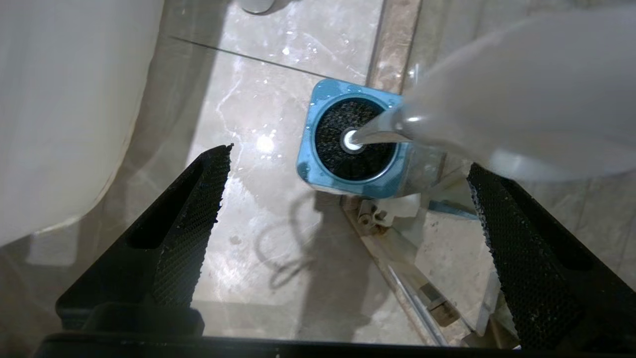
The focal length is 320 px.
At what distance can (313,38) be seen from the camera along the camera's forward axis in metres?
0.47

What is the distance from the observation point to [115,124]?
42.3cm

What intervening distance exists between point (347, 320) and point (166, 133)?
39.5cm

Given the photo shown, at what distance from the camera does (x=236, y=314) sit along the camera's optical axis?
49.1 centimetres

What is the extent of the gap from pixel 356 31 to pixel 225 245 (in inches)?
14.66

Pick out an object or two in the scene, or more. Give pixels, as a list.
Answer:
- white handle (497,99)

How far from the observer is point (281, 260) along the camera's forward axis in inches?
19.30

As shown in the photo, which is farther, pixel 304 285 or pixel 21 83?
pixel 304 285

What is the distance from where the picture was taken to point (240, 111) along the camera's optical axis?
47.2 cm

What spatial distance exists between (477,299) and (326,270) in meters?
0.33

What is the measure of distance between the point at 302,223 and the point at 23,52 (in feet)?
1.17

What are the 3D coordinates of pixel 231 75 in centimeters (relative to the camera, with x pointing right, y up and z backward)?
(-12.5, 15.0, -46.8)

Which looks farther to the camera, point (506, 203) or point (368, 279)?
point (368, 279)

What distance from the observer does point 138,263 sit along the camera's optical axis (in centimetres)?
7.0

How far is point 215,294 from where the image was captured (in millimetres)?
489

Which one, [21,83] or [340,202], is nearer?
[21,83]

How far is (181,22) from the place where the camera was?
46.4 cm

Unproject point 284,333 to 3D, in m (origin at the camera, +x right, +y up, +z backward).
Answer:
(-0.050, -0.241, -0.493)
